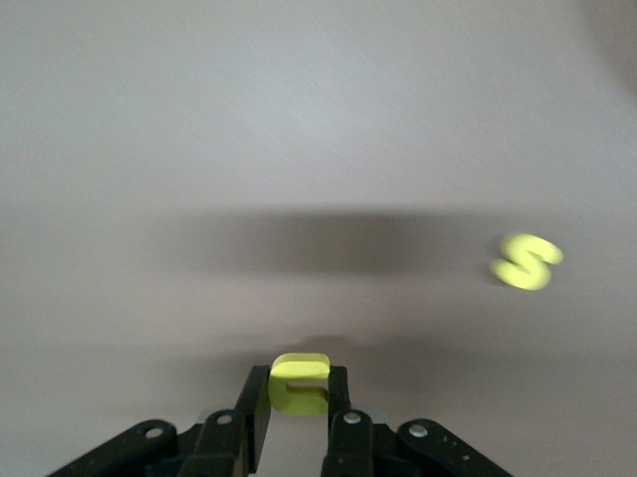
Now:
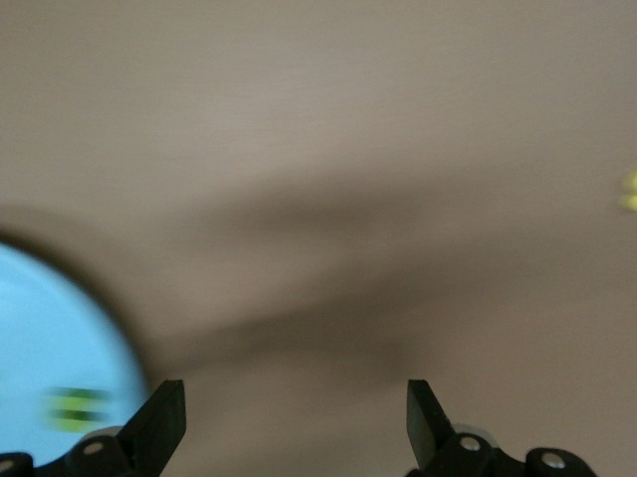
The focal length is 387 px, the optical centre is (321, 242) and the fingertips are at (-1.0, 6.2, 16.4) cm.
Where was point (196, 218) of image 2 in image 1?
out of view
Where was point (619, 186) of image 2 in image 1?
[494, 247]
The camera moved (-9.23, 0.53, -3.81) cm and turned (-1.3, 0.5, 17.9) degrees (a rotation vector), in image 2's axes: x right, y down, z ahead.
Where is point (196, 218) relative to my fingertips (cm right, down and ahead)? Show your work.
In image 1: out of view, so can't triangulate
Depth ≈ 20.8 cm
Right of the camera = (x − centre x) × depth / focal length = (196 − 321) × 20.8 / 387 = -6.7 cm
Down from the camera = (y − centre y) × depth / focal length = (218 − 242) × 20.8 / 387 = -1.3 cm
Offset = (right, down, depth) − fingertips = (-6.7, -1.3, 20.8) − (-1.0, 6.2, 16.4) = (-5.7, -7.5, 4.4) cm
Would closing now pinch that exact spot? no
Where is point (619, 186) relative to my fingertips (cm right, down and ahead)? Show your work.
In image 1: (494, 247)
Lens distortion: small
Without the rotation = (494, 247) rotated by (1.3, -0.5, -17.9) degrees = (482, 186)
Disparity in x = 482 − 619 = -137 px
Pixels from centre = 482 − 321 = 161 px
Depth = (focal length × move right − pixels from centre × move ahead) / disparity = (387 × (-9.23) − 161 × (-3.81)) / (-137) = (-3572.01 − (-613.41)) / (-137) = -2958.6 / (-137) = 21.6 cm
Right of the camera ≈ 16.8 cm
Down from the camera ≈ -3.2 cm
Offset = (right, down, depth) − fingertips = (16.8, -3.2, 21.6) − (-1.0, 6.2, 16.4) = (17.8, -9.4, 5.2) cm
Would closing now pinch that exact spot? no
